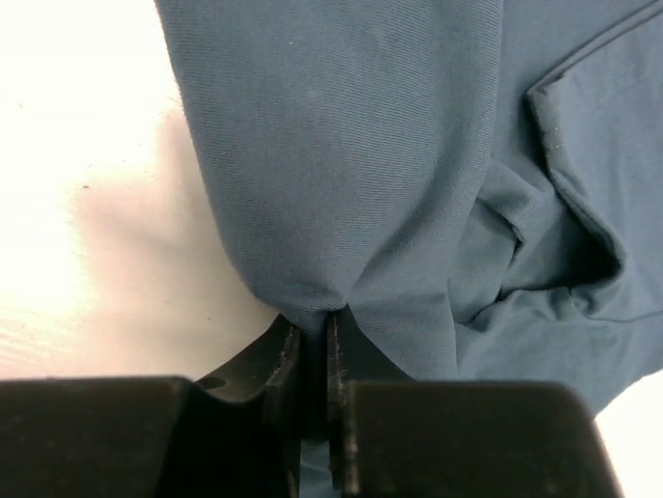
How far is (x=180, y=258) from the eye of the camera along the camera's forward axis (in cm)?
13.5

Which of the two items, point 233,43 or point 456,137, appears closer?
point 233,43

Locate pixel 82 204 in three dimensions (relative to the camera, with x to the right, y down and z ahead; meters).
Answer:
(-0.075, -0.014, 0.121)

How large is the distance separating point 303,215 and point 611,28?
0.488ft

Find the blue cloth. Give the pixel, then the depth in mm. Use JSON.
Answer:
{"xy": [352, 156], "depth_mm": 121}

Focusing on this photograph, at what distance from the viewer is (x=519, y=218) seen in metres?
0.154

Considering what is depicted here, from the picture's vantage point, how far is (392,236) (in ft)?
0.444

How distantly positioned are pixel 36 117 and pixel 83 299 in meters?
0.055

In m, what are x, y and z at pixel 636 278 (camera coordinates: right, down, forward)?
(0.137, 0.012, 0.183)

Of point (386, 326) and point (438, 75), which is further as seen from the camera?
point (386, 326)

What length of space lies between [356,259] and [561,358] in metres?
0.125

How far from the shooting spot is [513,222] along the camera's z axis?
154mm

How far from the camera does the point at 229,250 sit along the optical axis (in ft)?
0.417

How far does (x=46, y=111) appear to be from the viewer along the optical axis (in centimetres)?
11.2

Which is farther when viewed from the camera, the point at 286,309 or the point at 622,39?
the point at 622,39

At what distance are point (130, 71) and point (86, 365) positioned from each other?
0.308 feet

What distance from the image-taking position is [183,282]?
137 mm

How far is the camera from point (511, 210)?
15.3cm
